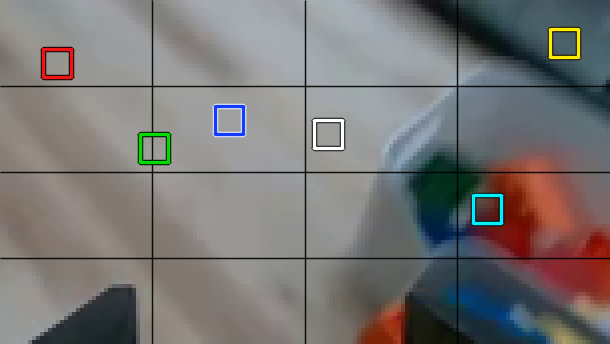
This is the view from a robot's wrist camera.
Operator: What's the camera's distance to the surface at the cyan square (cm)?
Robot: 40.3
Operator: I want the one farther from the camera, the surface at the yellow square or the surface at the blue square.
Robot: surface at the yellow square
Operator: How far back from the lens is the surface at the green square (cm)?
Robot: 39.0
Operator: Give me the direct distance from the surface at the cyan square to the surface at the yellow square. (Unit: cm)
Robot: 216.1
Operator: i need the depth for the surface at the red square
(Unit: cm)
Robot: 42.1
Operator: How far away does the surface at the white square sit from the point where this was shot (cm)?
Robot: 44.0
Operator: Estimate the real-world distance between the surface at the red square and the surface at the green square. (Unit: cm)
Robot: 9.8
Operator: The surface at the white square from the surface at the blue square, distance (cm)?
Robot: 6.6
